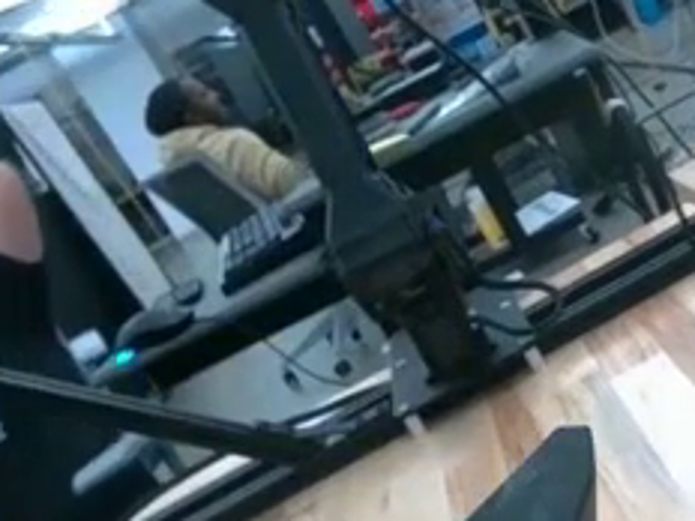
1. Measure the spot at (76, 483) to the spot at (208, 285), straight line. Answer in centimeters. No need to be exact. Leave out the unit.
59
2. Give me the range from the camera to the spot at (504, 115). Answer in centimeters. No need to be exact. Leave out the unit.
124
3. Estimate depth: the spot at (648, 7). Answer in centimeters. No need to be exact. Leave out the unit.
400
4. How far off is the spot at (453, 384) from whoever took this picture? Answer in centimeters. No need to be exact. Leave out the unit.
78
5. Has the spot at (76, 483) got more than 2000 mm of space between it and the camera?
no
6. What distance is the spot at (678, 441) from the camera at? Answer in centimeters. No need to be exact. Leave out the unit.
54
